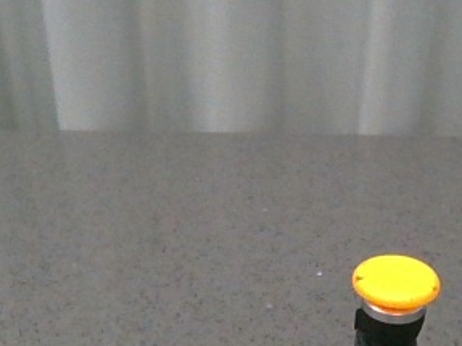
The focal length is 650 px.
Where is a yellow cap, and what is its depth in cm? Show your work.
Position in the image: (395, 282)
Endpoints: (353, 283), (438, 283)
Span in pixels = 438 - 353 = 85 px
Actual span ≈ 3.7 cm
Distance from the camera = focal length * actual span / span in pixels = 650 * 3.7 / 85 = 28.3 cm
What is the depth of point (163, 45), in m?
0.667
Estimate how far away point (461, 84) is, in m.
0.681
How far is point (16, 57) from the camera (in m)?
0.680
